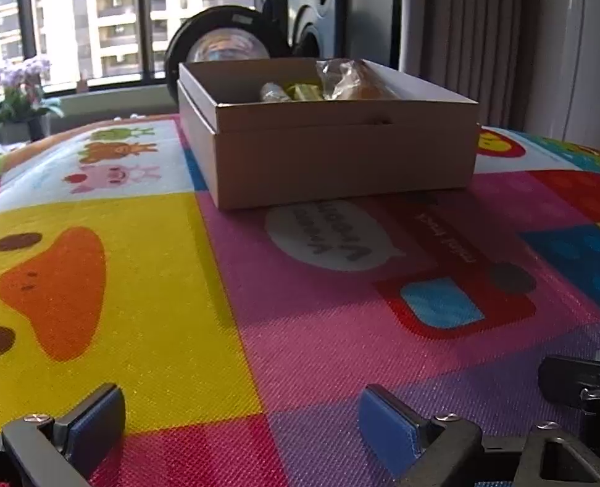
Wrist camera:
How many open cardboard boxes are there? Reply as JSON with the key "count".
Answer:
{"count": 1}
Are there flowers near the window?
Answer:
Yes, there are pale purple flowers near the window.
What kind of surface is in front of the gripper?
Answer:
A colourful cartoon-print mat or cover
Okay, pixel (437, 114) versus pixel (356, 304): which one's closer to the camera?
Answer:
pixel (356, 304)
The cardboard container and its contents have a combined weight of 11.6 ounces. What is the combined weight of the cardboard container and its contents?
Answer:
11.6 ounces
